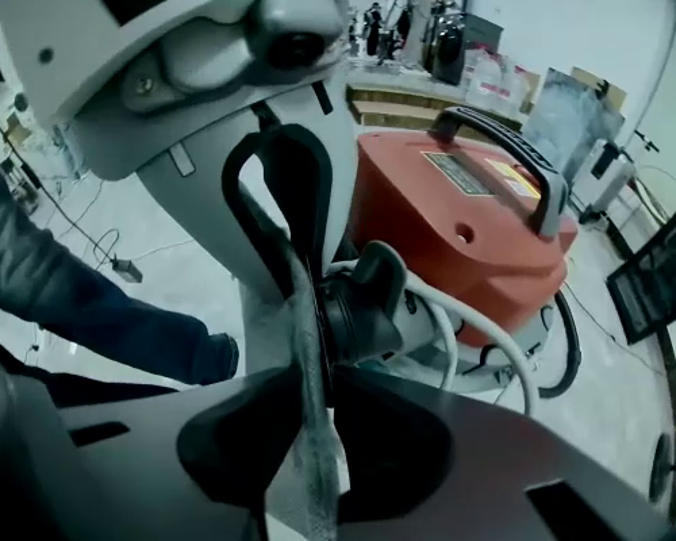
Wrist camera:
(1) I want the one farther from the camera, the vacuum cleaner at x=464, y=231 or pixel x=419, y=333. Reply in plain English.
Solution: Between the vacuum cleaner at x=464, y=231 and pixel x=419, y=333, the object deeper in the scene is pixel x=419, y=333.
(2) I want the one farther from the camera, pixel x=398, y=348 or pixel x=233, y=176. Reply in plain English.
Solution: Between pixel x=398, y=348 and pixel x=233, y=176, the object deeper in the scene is pixel x=398, y=348.
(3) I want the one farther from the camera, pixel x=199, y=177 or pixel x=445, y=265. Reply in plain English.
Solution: Between pixel x=199, y=177 and pixel x=445, y=265, the object deeper in the scene is pixel x=445, y=265.
